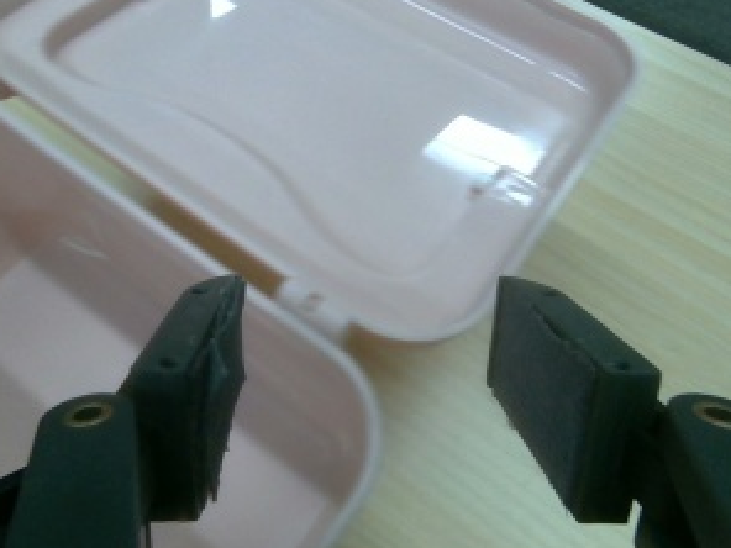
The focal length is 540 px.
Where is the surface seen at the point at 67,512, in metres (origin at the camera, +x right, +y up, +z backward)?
(-0.029, -0.023, -0.050)

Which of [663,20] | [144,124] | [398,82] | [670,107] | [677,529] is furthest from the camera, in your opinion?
[663,20]

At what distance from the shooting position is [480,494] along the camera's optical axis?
240 millimetres

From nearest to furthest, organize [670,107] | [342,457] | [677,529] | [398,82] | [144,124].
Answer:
[677,529] < [144,124] < [398,82] < [342,457] < [670,107]

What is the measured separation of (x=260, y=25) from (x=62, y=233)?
0.15 m

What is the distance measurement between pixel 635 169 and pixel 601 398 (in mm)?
272

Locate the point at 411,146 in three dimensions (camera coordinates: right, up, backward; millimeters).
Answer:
(17, 47, -203)

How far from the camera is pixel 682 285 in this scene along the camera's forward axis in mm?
281

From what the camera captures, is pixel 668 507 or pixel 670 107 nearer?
pixel 668 507

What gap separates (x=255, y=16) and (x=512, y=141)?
0.390 ft

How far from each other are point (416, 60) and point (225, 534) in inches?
8.55

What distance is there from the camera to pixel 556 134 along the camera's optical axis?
0.683 feet

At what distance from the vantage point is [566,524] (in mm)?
237

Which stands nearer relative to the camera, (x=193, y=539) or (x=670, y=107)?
(x=193, y=539)

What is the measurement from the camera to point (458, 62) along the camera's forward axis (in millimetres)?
220

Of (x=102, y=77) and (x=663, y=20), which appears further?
(x=663, y=20)

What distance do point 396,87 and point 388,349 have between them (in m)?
0.12

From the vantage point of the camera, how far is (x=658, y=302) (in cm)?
27.7

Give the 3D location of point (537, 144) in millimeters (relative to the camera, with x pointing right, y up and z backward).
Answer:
(63, 48, -206)

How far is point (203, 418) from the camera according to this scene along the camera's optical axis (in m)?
0.07

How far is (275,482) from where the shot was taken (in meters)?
0.24

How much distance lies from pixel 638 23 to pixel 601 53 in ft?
3.68

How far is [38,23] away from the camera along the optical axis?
197 millimetres
